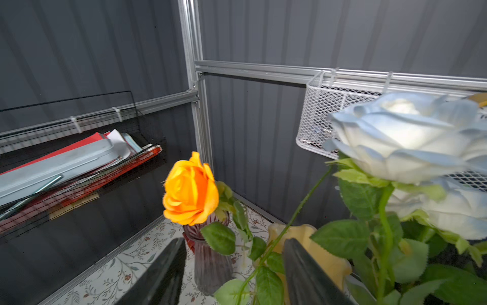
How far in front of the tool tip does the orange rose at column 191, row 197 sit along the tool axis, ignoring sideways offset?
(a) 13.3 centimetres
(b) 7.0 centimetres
(b)
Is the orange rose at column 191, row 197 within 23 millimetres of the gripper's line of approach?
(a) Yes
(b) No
(b)
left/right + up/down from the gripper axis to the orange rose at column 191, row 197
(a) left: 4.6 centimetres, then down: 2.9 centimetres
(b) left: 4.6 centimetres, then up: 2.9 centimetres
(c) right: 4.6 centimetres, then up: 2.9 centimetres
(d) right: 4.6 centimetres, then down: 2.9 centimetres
(a)
